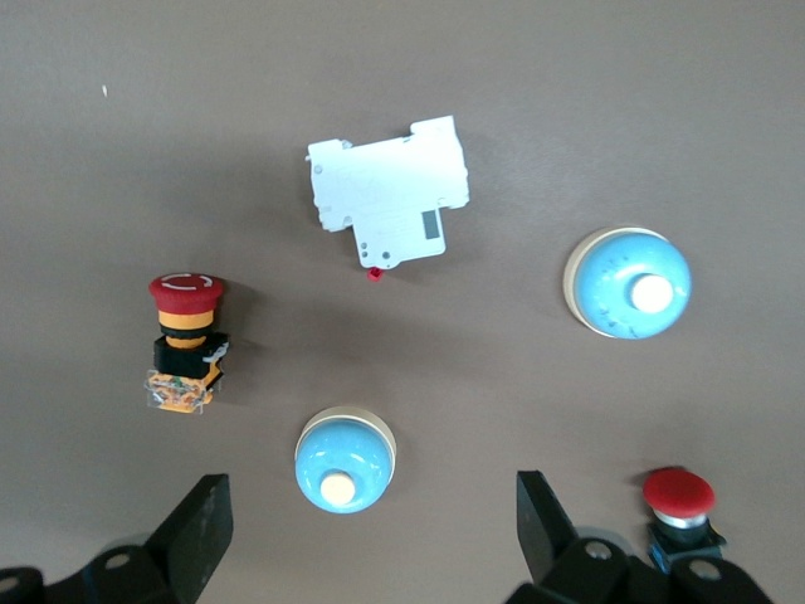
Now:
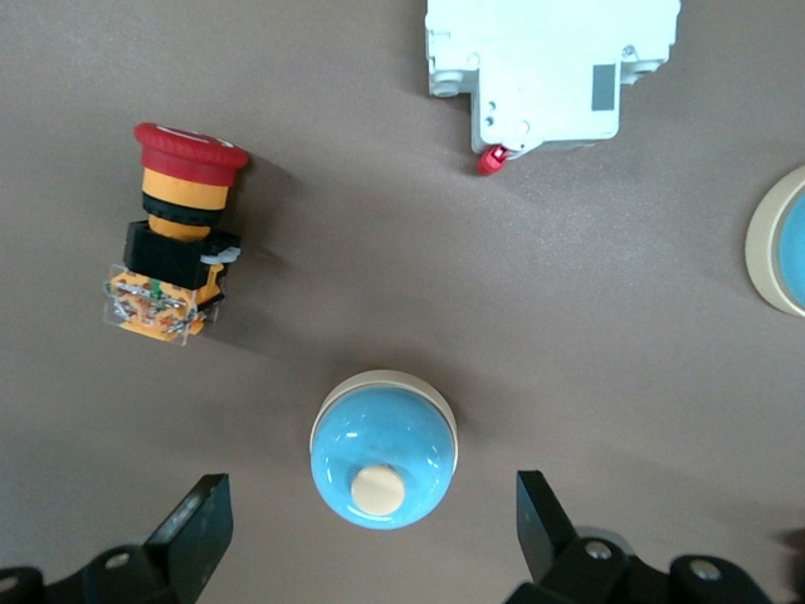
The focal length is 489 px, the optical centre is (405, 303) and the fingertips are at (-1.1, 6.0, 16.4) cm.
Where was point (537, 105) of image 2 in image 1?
[392, 241]
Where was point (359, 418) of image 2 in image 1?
[321, 443]
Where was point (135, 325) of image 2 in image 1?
[168, 405]
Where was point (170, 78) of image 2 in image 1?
[167, 238]
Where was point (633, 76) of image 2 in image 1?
[449, 212]
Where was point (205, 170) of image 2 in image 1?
[196, 306]
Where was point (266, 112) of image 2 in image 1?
[230, 252]
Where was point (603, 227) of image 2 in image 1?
[465, 292]
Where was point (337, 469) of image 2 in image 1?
[312, 477]
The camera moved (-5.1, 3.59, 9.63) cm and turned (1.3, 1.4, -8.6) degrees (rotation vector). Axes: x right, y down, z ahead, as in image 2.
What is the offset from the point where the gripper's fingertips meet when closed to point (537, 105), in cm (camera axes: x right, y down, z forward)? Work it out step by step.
In image 1: (392, 241)
Lens distortion: small
Without the rotation = (392, 241) rotated by (-1.3, -1.4, 8.6) degrees = (389, 250)
Shift in x = 389 - 537 = -148 px
Pixels from centre = 389 - 405 = -16 px
Depth = (focal length · move right - pixels from centre · move ahead) / shift = (489 · (-5.1) - (-16) · 9.63) / (-148) = (-2493.9 - (-154.08)) / (-148) = -2339.82 / (-148) = 15.8 cm
Right of the camera = (x - centre x) · depth / focal length = (537 - 405) · 15.8 / 489 = 4.3 cm
Down from the camera = (y - centre y) · depth / focal length = (105 - 303) · 15.8 / 489 = -6.4 cm
From the fingertips = (right, down, depth) - fingertips = (4.3, -6.4, 15.8) - (-1.1, 6.0, 16.4) = (5.4, -12.4, -0.6) cm
Would closing now pinch that exact spot? no
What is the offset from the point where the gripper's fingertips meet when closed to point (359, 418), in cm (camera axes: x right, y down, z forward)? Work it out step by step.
In image 1: (321, 443)
Lens distortion: small
Without the rotation = (321, 443) rotated by (-1.3, -1.4, 8.6) degrees = (287, 441)
Shift in x = 287 - 359 = -72 px
Pixels from centre = 287 - 405 = -118 px
Depth = (focal length · move right - pixels from centre · move ahead) / shift = (489 · (-5.1) - (-118) · 9.63) / (-72) = (-2493.9 - (-1136.34)) / (-72) = -1357.56 / (-72) = 18.9 cm
Right of the camera = (x - centre x) · depth / focal length = (359 - 405) · 18.9 / 489 = -1.8 cm
Down from the camera = (y - centre y) · depth / focal length = (418 - 303) · 18.9 / 489 = 4.4 cm
From the fingertips = (right, down, depth) - fingertips = (-1.8, 4.4, 18.9) - (-1.1, 6.0, 16.4) = (-0.7, -1.6, 2.5) cm
Would closing now pinch that exact spot? no
